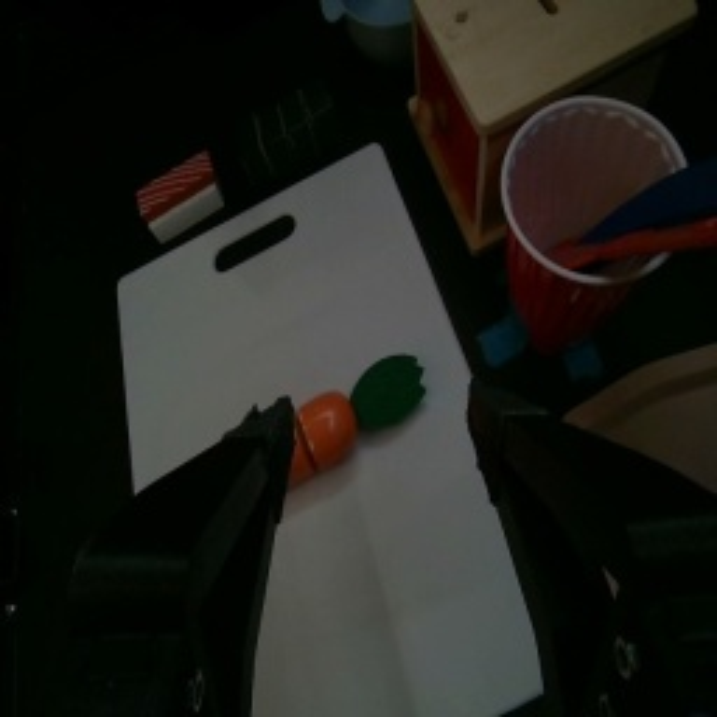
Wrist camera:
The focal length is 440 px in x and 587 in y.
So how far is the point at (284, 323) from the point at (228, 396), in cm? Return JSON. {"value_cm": 6.4}
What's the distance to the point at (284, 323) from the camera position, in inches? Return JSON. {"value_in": 14.6}
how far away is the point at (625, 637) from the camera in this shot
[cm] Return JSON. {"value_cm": 7.4}
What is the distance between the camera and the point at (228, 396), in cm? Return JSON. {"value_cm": 35.6}
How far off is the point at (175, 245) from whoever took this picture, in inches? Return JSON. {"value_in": 16.8}
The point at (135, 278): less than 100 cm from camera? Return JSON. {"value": true}
